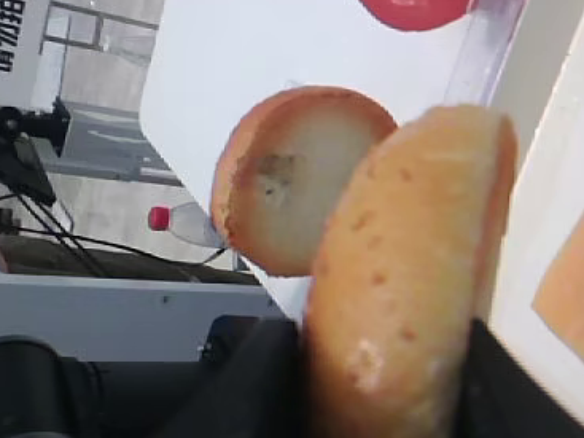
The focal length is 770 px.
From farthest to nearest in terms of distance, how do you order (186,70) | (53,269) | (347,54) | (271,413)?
(53,269) > (186,70) > (347,54) > (271,413)

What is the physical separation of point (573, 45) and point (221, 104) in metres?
0.325

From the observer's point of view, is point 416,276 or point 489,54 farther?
point 489,54

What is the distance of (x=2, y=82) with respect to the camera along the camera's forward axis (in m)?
2.377

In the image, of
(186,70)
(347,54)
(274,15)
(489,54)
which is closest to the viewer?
(489,54)

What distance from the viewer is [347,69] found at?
447mm

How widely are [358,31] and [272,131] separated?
0.137 meters

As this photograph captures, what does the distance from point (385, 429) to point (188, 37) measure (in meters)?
0.585

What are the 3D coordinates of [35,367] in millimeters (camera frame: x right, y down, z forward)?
(-142, 83, 457)

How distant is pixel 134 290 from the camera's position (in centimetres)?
94.7

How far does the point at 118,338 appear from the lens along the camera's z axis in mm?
952

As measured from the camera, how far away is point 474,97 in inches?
12.42

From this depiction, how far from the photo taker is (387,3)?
0.321 metres

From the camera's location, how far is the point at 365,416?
0.099 metres

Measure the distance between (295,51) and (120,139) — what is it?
75.8 centimetres

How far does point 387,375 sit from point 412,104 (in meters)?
0.310

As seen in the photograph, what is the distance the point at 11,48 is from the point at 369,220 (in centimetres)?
243.6

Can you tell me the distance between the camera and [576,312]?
0.227 meters

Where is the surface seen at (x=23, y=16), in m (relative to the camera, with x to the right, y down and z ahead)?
(-0.765, -0.581, 2.330)

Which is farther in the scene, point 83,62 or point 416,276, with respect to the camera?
point 83,62

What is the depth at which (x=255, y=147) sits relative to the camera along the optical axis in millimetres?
332

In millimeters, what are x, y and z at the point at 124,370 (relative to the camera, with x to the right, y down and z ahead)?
(-97, 89, 472)
